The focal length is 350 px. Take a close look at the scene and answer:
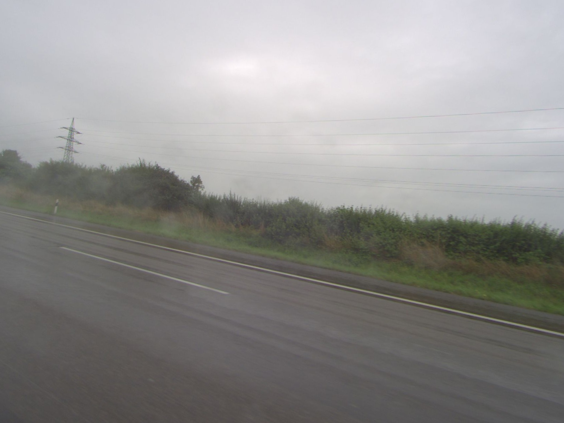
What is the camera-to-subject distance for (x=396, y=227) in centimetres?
1719

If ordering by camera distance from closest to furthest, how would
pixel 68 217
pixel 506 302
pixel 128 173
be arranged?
pixel 506 302
pixel 68 217
pixel 128 173

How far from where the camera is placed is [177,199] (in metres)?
24.3

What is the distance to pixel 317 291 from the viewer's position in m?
8.33

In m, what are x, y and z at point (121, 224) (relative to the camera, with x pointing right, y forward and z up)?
(-10.09, 21.45, -0.75)

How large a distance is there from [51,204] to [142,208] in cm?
1040

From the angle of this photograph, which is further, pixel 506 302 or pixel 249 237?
pixel 249 237

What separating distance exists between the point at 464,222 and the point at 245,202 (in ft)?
41.7

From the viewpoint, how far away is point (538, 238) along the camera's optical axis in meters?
15.2

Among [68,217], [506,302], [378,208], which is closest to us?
[506,302]

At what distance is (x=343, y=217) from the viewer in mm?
18676

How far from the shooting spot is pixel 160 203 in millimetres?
25005

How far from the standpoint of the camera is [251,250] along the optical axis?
16.3m

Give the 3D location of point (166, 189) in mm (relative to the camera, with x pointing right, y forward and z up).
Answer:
(-8472, 25280, 1530)

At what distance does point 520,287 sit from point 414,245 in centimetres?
430

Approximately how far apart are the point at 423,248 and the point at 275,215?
325 inches

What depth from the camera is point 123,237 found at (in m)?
14.6

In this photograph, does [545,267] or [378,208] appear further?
[378,208]

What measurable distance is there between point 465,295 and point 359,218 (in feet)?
25.5

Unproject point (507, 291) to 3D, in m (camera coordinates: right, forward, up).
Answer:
(8.24, 12.97, -2.81)

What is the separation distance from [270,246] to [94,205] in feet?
59.8

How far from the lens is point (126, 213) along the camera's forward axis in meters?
25.4

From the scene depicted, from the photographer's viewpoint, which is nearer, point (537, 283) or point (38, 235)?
point (38, 235)
